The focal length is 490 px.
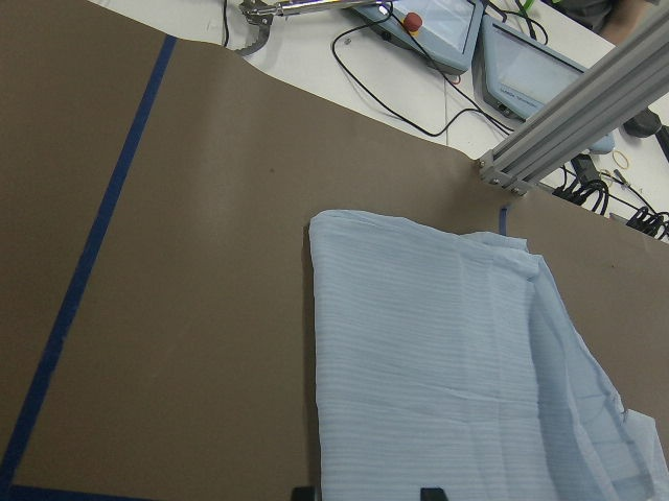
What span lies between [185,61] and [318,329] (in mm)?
285

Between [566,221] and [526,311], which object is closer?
[526,311]

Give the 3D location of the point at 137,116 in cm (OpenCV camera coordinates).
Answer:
(-17.0, -11.8, 41.8)

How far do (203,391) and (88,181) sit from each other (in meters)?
0.18

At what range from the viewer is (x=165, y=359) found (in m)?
0.34

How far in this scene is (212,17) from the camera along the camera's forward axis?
2.129ft

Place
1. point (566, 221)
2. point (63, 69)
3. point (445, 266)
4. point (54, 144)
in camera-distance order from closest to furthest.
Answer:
point (54, 144) < point (63, 69) < point (445, 266) < point (566, 221)

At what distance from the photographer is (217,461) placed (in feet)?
1.09

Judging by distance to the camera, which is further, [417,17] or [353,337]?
[417,17]

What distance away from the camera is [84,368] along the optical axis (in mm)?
321

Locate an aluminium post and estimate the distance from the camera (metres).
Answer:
(574, 115), 0.478 metres

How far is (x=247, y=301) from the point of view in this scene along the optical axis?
39.1cm

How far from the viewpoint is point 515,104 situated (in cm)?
82.9

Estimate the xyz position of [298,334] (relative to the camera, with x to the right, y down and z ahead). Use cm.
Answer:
(-3.0, 6.7, 39.9)

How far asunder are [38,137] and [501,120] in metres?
0.71

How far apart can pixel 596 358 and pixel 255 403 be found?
1.295 feet

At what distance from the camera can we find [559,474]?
44.8cm

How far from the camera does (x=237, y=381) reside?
36.1 cm
